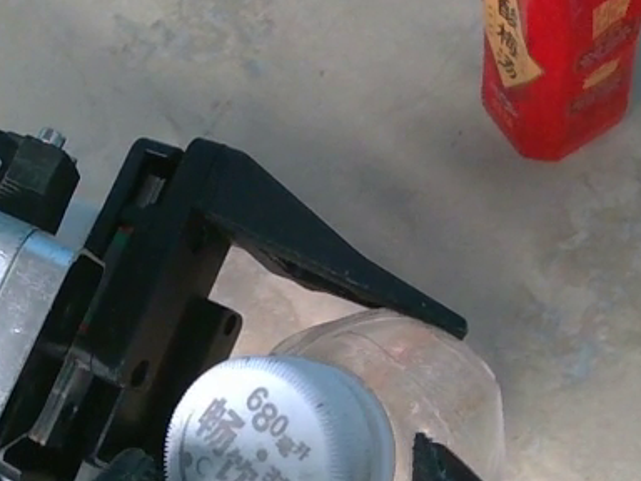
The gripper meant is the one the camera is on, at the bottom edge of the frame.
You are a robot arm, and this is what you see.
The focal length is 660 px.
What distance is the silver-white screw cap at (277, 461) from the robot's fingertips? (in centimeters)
0.4 cm.

